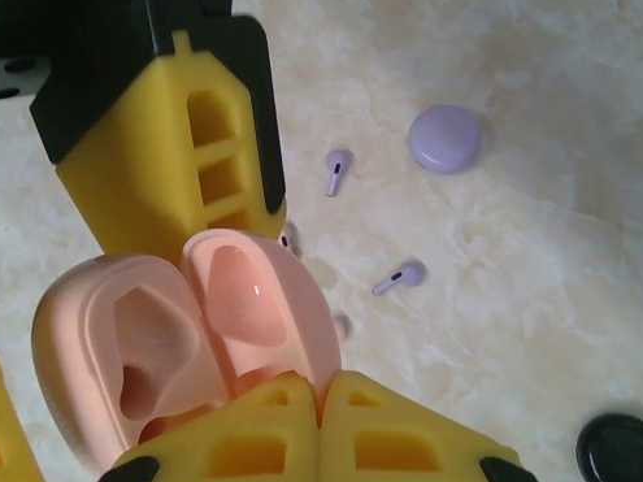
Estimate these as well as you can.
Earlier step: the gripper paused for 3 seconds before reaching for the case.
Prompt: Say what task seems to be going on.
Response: The grippers seem to be handling an open pink earbud case, perhaps to put earbuds into it.

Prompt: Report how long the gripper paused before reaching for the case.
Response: The gripper paused for 3 seconds.

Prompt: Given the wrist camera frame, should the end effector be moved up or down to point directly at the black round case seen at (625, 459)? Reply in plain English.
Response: Down.

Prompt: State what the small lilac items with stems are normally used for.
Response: Listening to audio

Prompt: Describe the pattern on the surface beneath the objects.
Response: It has a cream and beige marbled pattern.

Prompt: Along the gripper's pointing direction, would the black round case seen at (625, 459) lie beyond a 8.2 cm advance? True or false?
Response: True.

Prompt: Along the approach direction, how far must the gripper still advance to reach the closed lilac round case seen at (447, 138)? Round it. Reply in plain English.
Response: Around 26 cm forward.

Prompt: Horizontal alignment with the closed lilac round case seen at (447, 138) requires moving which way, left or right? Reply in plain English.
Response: Right.

